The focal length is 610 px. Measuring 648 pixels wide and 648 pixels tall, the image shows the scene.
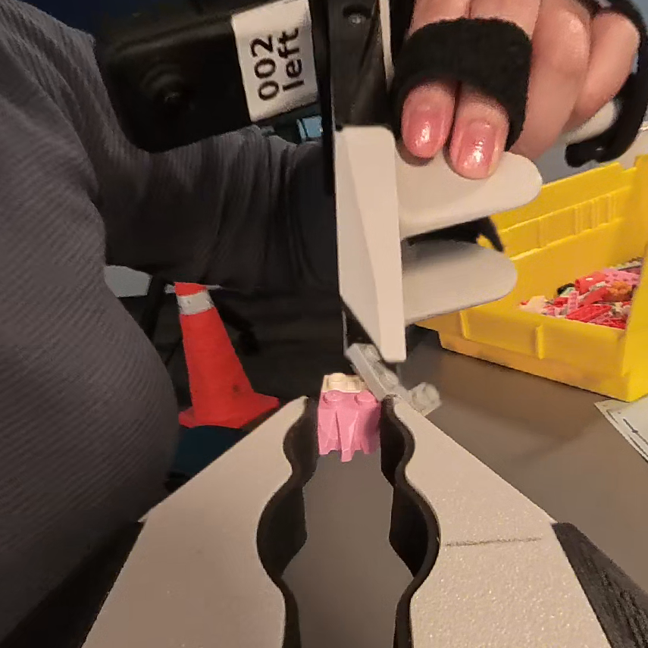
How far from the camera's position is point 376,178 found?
0.174 m

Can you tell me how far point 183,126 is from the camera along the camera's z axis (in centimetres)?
26.7

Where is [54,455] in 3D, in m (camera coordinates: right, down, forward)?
(-0.123, 0.065, 0.280)

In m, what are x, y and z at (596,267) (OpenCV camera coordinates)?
(0.269, -0.045, 0.613)

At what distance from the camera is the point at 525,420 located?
0.382m

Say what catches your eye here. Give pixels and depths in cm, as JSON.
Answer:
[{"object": "pink brick", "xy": [347, 425], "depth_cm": 14.6}]

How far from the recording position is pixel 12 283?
29.3cm

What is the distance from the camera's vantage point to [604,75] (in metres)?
0.217

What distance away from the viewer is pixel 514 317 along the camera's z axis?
0.414 metres

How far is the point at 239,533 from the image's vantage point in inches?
3.49

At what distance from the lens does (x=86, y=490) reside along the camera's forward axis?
0.960 feet
